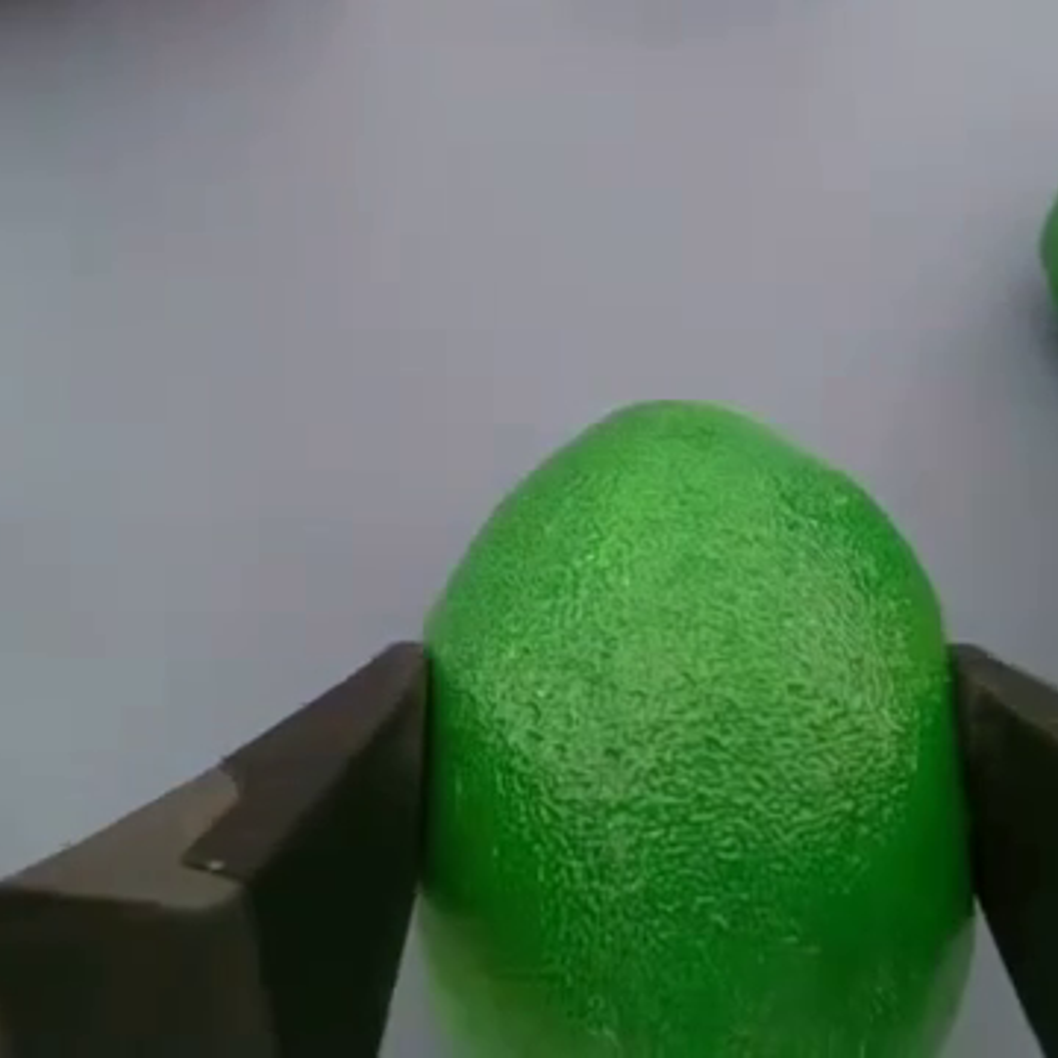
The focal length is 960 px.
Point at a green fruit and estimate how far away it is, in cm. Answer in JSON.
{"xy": [700, 900], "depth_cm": 8.1}
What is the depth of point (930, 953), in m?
0.087
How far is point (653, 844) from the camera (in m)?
0.083
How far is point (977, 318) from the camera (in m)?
0.186
